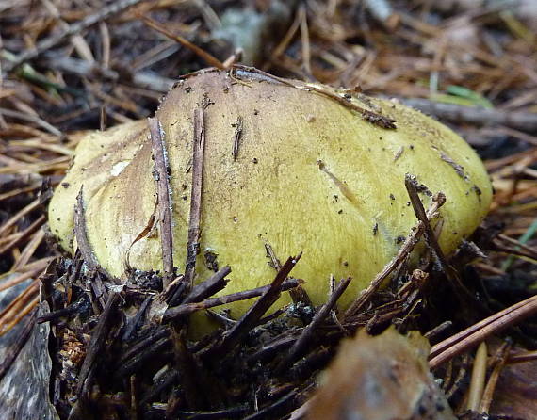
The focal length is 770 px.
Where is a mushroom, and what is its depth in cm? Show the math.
Location: (271, 183)
Edge pixels: (56, 190), (486, 175)
Span in pixels = sqrt((486 - 56)**2 + (190 - 175)**2) = 430 px
Actual span ~ 7.6 cm
Depth = focal length * actual span / span in pixels = 770 * 7.6 / 430 = 13.6 cm
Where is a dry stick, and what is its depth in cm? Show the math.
Location: (194, 197)
Edge pixels: (188, 289), (200, 108)
Span in pixels = sqrt((200 - 188)**2 + (289 - 108)**2) = 181 px
Actual span ~ 3.1 cm
Depth = focal length * actual span / span in pixels = 770 * 3.1 / 181 = 13.2 cm
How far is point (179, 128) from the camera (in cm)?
14.0
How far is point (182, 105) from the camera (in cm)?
14.2
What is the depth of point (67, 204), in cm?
14.6
